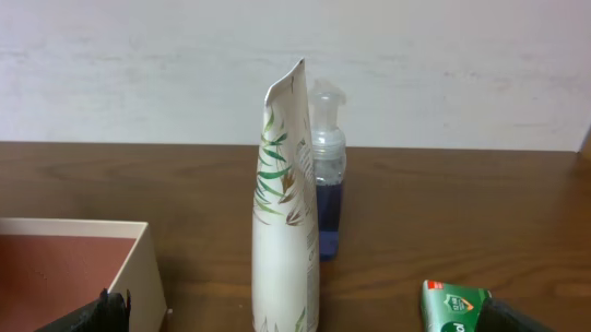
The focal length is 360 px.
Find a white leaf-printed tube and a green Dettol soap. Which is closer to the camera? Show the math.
White leaf-printed tube: at (285, 224), depth ≈ 20.1 cm
Green Dettol soap: at (450, 305), depth ≈ 28.7 cm
Comparison: 20.1 < 28.7
Closer to the camera: white leaf-printed tube
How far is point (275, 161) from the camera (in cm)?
17.8
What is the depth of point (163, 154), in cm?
56.6
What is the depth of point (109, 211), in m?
0.43
